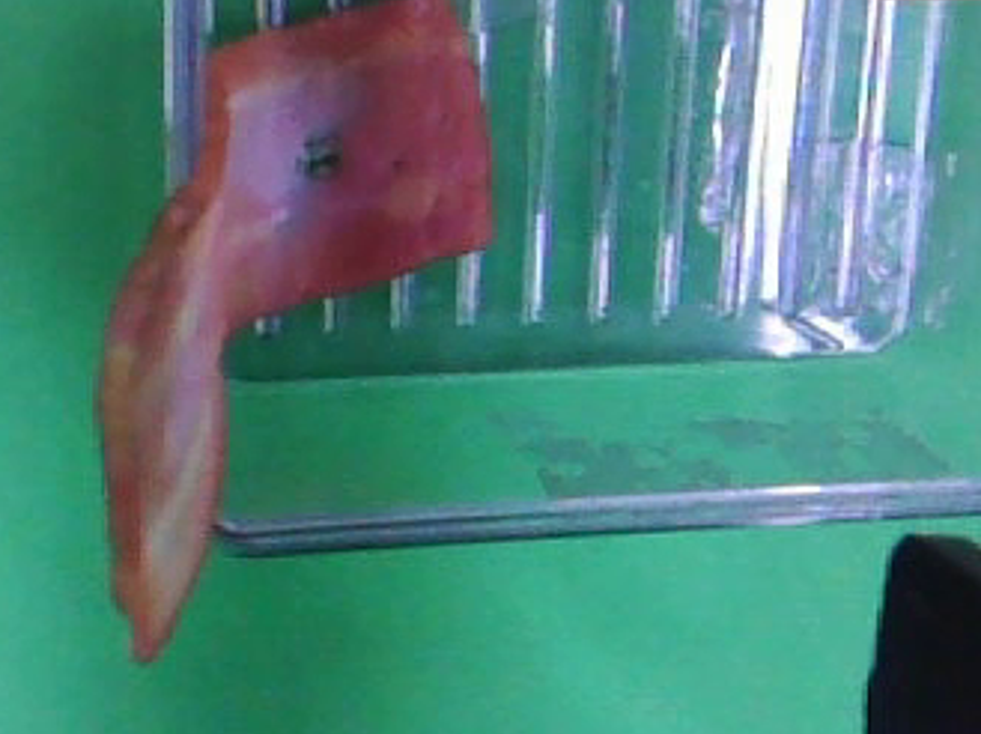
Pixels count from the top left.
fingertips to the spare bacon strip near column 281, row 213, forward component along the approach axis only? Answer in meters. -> 0.115 meters along the approach axis.
